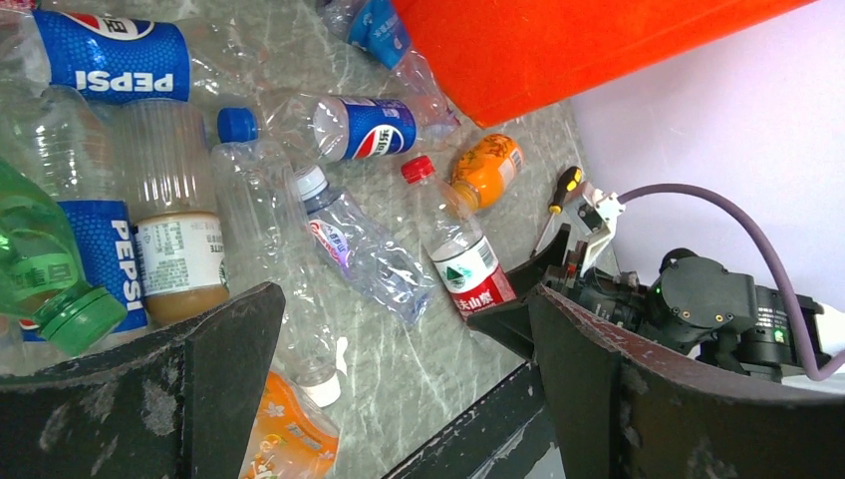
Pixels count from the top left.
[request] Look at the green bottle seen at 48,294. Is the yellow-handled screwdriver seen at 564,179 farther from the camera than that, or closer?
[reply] farther
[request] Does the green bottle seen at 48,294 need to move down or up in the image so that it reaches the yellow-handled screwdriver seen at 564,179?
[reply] up
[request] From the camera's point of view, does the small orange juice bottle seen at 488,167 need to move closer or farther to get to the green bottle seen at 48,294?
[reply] closer
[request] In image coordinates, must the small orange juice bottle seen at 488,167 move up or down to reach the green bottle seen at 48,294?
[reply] down
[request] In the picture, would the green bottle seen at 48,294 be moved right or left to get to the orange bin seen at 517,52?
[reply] right
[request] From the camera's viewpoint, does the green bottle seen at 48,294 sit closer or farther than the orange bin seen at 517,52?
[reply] closer
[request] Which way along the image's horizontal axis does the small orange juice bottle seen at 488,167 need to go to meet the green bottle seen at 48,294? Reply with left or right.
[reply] left
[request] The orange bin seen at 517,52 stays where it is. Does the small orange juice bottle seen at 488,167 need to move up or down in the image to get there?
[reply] up
